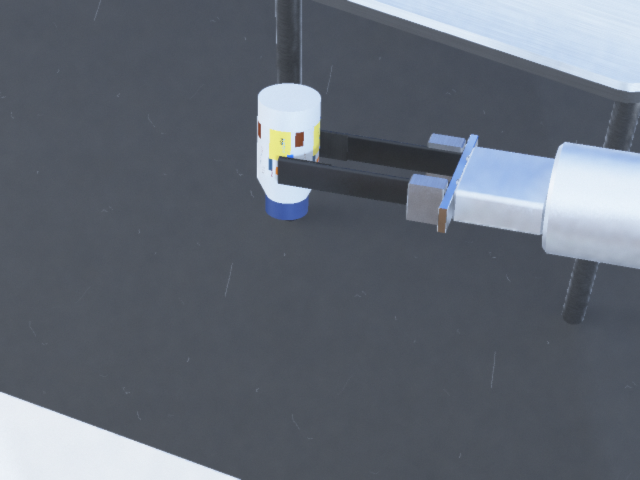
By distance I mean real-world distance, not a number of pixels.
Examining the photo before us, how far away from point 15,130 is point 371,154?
113.3 cm

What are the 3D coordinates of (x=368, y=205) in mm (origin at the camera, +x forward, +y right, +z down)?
(2130, 62, -44)

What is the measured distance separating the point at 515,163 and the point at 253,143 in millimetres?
1092

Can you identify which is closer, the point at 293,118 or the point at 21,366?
the point at 293,118

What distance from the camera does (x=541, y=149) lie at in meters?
2.183

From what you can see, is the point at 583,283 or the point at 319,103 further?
the point at 583,283

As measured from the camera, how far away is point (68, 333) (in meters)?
2.020

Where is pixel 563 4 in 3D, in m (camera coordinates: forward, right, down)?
(1.711, 0.251, -0.242)

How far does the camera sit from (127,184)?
214.5 cm

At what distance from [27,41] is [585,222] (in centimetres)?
136.6

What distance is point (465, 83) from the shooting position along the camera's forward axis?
7.362 feet

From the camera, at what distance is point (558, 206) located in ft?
3.498

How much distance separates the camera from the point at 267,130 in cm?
111.5

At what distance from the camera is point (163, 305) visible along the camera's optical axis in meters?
2.044

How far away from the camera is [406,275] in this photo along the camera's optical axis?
2.071m

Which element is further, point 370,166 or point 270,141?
point 370,166

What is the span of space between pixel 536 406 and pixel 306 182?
0.922m

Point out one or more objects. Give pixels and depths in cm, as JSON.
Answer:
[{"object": "bottle", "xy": [286, 138], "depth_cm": 111.2}]
